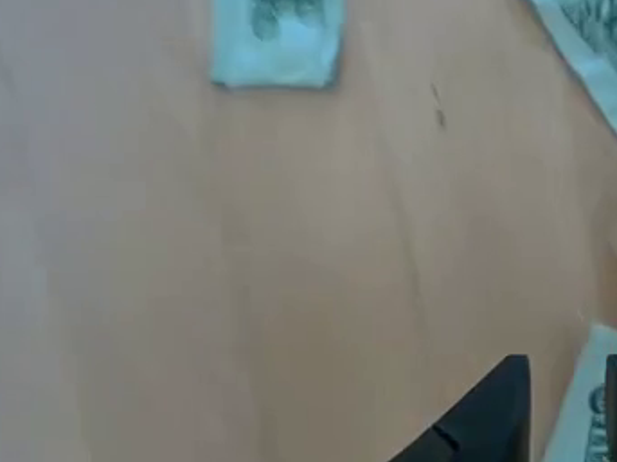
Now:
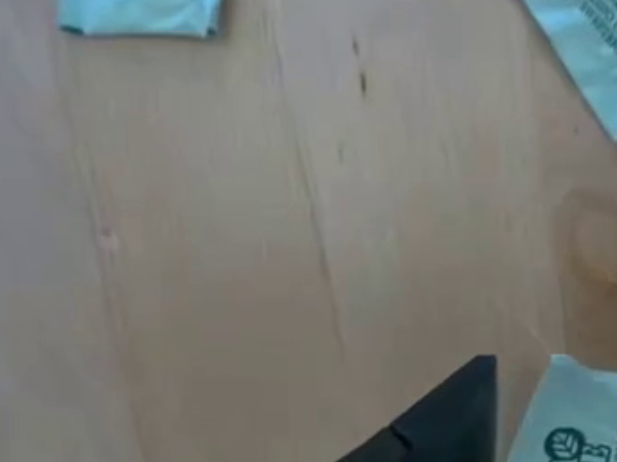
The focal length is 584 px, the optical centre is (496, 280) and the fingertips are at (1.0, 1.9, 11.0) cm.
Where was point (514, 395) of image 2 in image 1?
[562, 363]
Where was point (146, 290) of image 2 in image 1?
[264, 288]
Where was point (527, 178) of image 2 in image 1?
[568, 190]
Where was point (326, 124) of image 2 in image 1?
[411, 152]
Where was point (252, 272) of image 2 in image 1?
[351, 272]
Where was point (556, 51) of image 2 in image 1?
[589, 92]
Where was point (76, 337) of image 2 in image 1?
[207, 327]
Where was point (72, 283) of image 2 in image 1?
[206, 283]
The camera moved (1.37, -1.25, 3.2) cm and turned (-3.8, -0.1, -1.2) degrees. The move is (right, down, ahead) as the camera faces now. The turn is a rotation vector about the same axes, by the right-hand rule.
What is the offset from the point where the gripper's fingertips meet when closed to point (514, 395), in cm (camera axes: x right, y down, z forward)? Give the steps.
In image 1: (562, 363)
Lens distortion: small
Without the rotation = (562, 363) rotated by (3.8, 0.1, 1.2) degrees = (561, 325)
Shift in y = 325 - 395 = -70 px
Pixels from centre = 325 - 280 = 45 px
Depth = (focal length * move down - pixels from centre * move ahead) / shift = (584 * (-1.25) - 45 * 3.2) / (-70) = (-730 - 144) / (-70) = -874 / (-70) = 12.5 cm
Right of the camera = (x - centre x) * depth / focal length = (514 - 496) * 12.5 / 584 = 0.4 cm
Down from the camera = (y - centre y) * depth / focal length = (395 - 280) * 12.5 / 584 = 2.5 cm
From the fingertips = (right, down, depth) - fingertips = (0.4, 2.5, 12.5) - (1.0, 1.9, 11.0) = (-0.6, 0.6, 1.5) cm
Between the fingers? maybe
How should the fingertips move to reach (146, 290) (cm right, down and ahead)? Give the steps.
In image 1: (264, 288)
Lens distortion: small
Without the rotation = (264, 288) rotated by (3.8, 0.1, 1.2) degrees = (265, 244)
Shift in x = 265 - 146 = 119 px
Pixels from centre = 265 - 496 = -231 px
Depth = (focal length * move right - pixels from centre * move ahead) / shift = (584 * 1.37 - (-231) * 3.2) / 119 = (800.08 - (-739.2)) / 119 = 1539.28 / 119 = 12.9 cm
Right of the camera = (x - centre x) * depth / focal length = (146 - 496) * 12.9 / 584 = -7.7 cm
Down from the camera = (y - centre y) * depth / focal length = (290 - 280) * 12.9 / 584 = 0.2 cm
From the fingertips = (right, down, depth) - fingertips = (-7.7, 0.2, 12.9) - (1.0, 1.9, 11.0) = (-8.7, -1.7, 1.9) cm
Between the fingers? no
